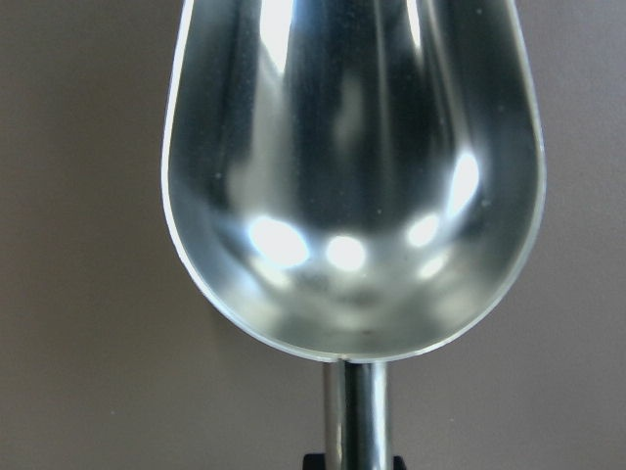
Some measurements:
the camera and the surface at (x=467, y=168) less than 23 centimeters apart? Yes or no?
yes
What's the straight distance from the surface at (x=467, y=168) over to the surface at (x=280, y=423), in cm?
13.3 centimeters
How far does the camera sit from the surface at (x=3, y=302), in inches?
7.4 inches
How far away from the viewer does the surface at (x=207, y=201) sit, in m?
0.127 meters
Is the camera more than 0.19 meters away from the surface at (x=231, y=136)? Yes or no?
no
